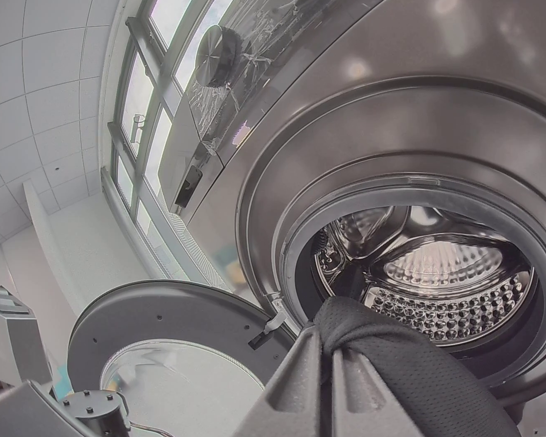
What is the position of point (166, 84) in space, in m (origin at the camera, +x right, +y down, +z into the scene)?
(-0.863, -1.008, 1.460)

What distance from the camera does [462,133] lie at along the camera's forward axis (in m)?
0.095

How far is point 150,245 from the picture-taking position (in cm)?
345.0

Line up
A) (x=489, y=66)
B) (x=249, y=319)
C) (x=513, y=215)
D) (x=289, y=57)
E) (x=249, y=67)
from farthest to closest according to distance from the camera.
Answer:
(x=249, y=319) → (x=249, y=67) → (x=289, y=57) → (x=513, y=215) → (x=489, y=66)

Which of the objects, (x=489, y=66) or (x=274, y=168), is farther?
(x=274, y=168)

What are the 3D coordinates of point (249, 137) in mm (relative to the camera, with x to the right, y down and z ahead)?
(-25, -77, 202)

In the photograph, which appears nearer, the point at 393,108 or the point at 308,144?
the point at 393,108

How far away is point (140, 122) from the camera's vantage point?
197.2 centimetres

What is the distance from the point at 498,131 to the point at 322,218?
0.506 feet

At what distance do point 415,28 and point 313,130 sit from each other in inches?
4.12

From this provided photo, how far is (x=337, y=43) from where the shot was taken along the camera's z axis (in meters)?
0.115

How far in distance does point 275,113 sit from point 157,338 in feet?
1.111

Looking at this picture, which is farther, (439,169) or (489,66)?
(439,169)

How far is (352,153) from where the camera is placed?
0.507 feet

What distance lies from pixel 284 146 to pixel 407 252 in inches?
16.89

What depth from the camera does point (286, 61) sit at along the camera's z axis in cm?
14.2

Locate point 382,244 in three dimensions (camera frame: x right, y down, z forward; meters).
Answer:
(0.269, 0.067, 0.483)

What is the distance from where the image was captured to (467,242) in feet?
1.103

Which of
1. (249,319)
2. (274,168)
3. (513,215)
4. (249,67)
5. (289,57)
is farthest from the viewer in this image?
(249,319)

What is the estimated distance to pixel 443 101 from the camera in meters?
0.094

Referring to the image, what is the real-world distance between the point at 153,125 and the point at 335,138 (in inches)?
89.00

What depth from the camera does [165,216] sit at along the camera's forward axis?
8.468 ft

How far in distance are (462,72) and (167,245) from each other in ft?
9.413
